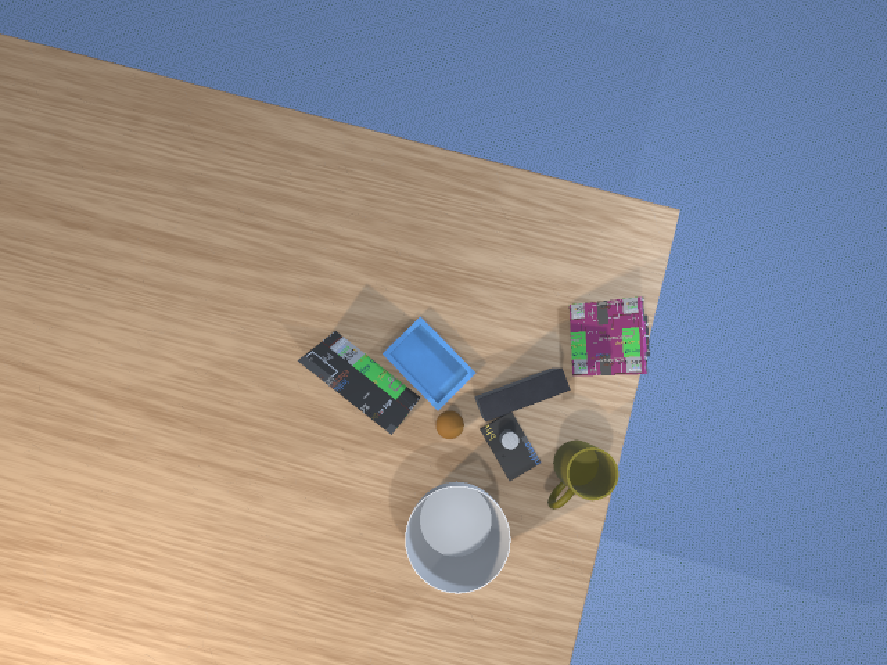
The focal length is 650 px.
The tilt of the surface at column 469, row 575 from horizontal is 83°.
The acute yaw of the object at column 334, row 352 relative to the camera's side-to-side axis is 38°.
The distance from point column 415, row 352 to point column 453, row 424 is 12 centimetres.
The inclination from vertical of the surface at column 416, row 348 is 90°.
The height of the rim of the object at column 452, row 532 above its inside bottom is 11 centimetres.
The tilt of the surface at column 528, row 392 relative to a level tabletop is 0°.
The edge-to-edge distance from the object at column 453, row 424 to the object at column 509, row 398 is 3 centimetres.
